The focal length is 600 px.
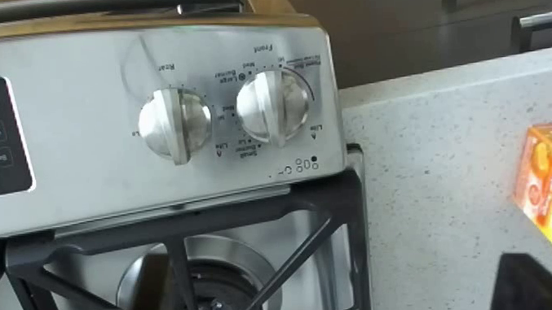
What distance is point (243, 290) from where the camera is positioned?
1.679 ft

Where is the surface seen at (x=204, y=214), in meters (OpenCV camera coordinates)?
(-0.055, 0.046, 0.451)

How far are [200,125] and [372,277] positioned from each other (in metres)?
0.23

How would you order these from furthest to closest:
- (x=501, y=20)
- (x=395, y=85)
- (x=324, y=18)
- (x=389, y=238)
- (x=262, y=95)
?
(x=324, y=18)
(x=501, y=20)
(x=389, y=238)
(x=395, y=85)
(x=262, y=95)

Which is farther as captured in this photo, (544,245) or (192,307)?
(544,245)

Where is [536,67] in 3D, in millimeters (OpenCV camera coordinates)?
(198, -66, 488)

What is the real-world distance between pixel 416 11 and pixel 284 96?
0.35 metres

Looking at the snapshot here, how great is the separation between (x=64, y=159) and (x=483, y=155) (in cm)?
33.2

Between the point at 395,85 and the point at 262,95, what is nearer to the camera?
the point at 262,95

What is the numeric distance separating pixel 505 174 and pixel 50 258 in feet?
1.23

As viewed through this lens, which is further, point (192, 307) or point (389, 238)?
point (389, 238)

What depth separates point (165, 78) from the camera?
0.43 metres

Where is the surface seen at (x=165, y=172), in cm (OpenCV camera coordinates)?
(-8.2, 1.3, 43.7)

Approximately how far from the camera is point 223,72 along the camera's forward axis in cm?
43.2

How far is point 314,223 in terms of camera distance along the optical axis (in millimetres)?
498

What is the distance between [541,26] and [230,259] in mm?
334

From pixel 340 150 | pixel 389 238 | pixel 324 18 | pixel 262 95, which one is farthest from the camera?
pixel 324 18

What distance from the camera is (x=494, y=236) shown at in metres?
0.55

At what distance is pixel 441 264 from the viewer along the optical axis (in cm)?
55.0

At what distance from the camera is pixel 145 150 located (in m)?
0.43

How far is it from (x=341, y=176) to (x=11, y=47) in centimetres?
26.0

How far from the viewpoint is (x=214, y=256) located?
52.7 cm

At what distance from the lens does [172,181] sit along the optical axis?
0.44m
